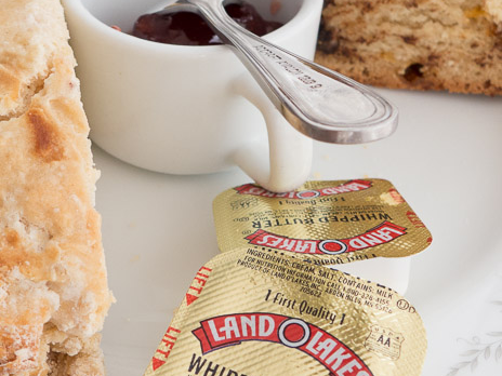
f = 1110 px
> What's the physical length of the butter packet foil lid located at column 321, row 220 (centimetres)?
4.8 centimetres
> camera to the silver spoon distance pls
[centimetres]
23.7 centimetres
